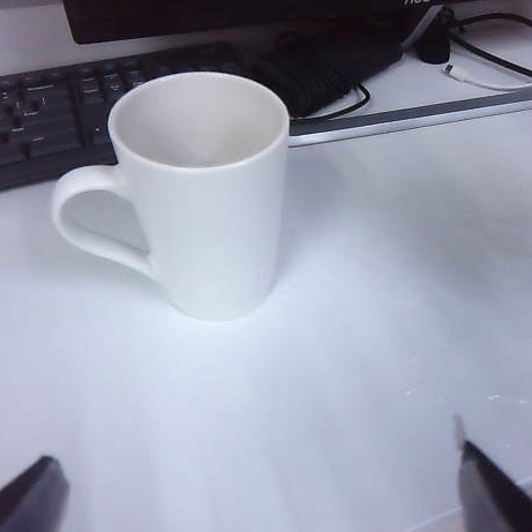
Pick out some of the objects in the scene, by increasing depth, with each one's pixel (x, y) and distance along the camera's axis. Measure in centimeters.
white mug: [202, 157]; 31.1 cm
black power adapter: [311, 74]; 46.7 cm

